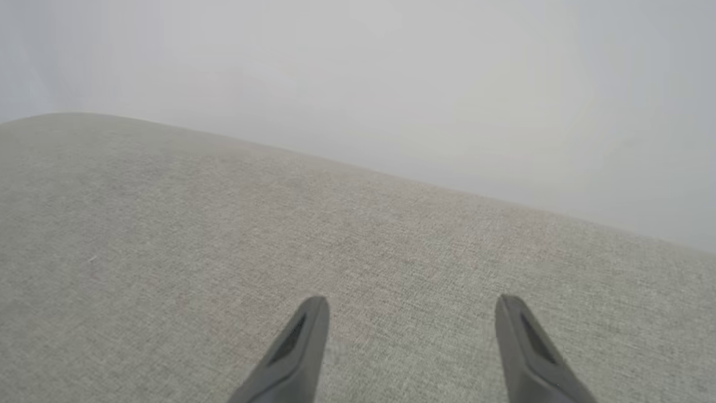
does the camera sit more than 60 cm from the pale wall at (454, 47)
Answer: Nope.
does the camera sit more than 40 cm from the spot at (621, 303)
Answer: Nope.
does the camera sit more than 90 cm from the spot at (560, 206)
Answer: Nope.
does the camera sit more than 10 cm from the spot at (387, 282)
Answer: Yep.
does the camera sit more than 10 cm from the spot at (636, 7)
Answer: Yep.
